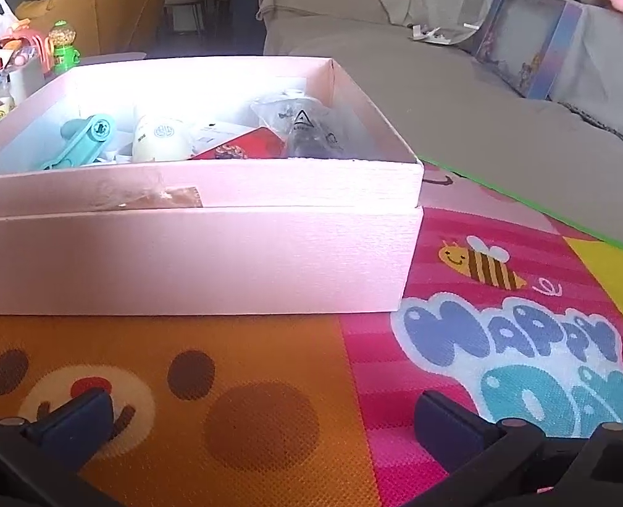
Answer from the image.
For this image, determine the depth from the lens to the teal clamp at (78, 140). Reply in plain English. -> Roughly 24.6 cm from the viewpoint.
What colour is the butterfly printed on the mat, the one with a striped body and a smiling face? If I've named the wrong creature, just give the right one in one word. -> Bee
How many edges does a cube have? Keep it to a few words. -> Twelve edges.
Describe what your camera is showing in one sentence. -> An open pink box holding assorted small items sits on a colourful cartoon mat, with my two dark gripper fingers in the foreground and grey upholstered furniture behind.
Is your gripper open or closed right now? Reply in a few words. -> It is open.
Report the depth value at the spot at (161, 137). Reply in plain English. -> 22.6 cm.
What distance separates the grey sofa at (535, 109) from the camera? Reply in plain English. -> Somewhere near 81.5 cm.
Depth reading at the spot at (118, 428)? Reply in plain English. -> Estimated at 13.8 cm.
